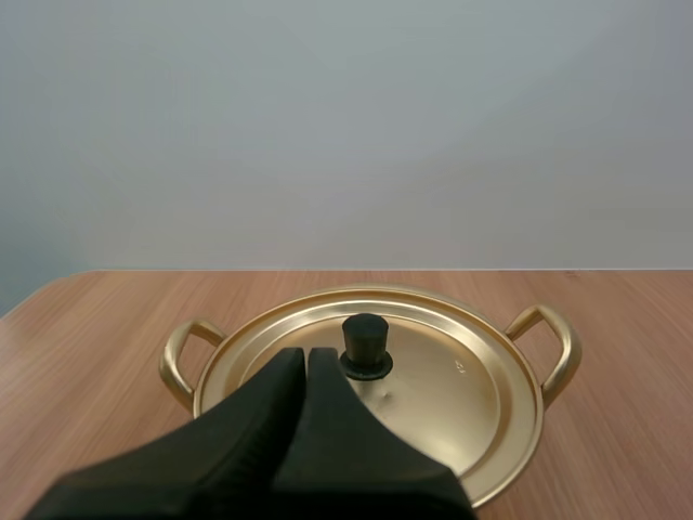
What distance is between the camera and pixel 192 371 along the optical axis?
0.33 metres

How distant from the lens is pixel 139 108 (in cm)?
37.4

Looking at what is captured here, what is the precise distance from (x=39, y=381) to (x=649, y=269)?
56.5cm

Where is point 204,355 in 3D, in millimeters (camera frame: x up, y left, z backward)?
(-78, 122, -340)

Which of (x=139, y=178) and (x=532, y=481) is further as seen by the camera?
(x=139, y=178)

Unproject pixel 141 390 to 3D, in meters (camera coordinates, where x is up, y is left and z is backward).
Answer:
(-0.097, 0.158, -0.309)

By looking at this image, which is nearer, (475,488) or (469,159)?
(475,488)

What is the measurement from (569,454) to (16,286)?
57.5 cm

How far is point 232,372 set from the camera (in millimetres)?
223

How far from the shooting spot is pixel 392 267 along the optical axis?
0.45 m

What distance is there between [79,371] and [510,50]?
0.43 metres

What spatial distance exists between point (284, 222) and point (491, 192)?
20.4cm

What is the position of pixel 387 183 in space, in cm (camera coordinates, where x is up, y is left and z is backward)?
(7.2, -3.1, -40.1)

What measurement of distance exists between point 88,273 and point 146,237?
0.09m

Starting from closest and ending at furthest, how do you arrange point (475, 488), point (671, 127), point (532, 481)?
1. point (475, 488)
2. point (532, 481)
3. point (671, 127)

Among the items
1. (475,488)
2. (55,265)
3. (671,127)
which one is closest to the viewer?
(475,488)

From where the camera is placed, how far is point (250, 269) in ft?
1.50

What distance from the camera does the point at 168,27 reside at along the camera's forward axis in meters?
0.34

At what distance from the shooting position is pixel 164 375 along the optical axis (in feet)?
0.69

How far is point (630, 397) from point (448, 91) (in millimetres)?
271

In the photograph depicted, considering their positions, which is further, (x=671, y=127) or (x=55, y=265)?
(x=55, y=265)

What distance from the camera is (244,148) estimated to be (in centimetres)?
38.9

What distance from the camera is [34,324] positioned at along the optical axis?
386 mm
